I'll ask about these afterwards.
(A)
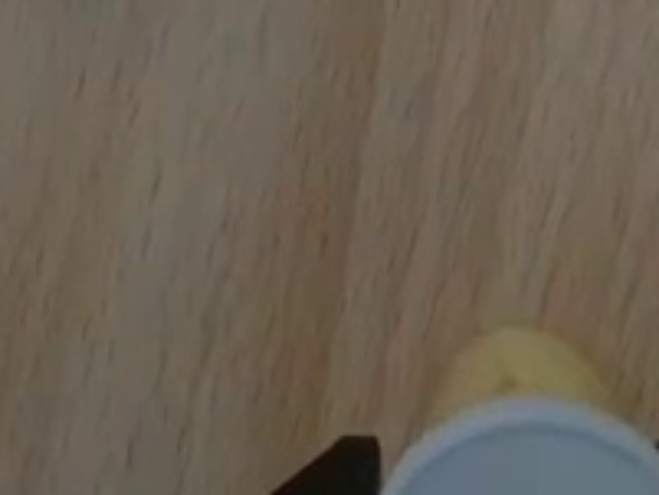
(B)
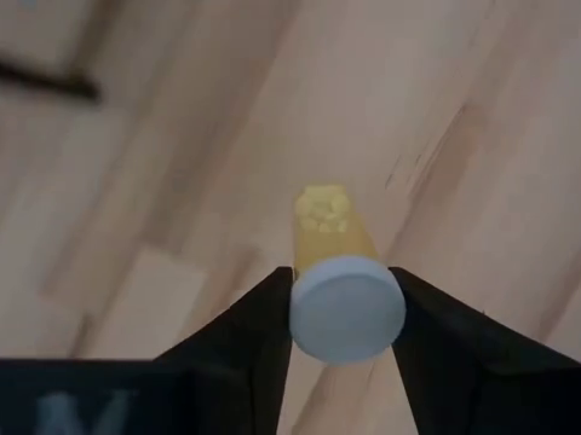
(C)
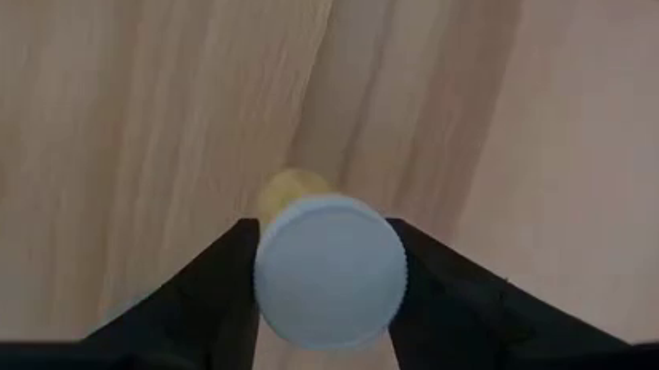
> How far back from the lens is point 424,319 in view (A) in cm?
13.5 centimeters.
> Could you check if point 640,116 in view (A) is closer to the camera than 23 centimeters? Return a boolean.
True
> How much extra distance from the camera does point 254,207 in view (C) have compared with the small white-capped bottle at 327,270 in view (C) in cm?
7.7 centimeters.
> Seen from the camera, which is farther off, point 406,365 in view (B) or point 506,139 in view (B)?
Point 506,139 in view (B).
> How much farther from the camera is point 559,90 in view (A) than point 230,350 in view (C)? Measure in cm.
5.9 centimeters.
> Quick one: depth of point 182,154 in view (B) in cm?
22.1 centimeters.
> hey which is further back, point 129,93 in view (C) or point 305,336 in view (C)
Point 129,93 in view (C).
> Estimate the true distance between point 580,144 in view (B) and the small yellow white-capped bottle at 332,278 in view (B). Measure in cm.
24.6 centimeters.
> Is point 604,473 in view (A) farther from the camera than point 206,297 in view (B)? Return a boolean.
False
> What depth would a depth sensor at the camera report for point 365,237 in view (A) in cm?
13.6 centimeters.
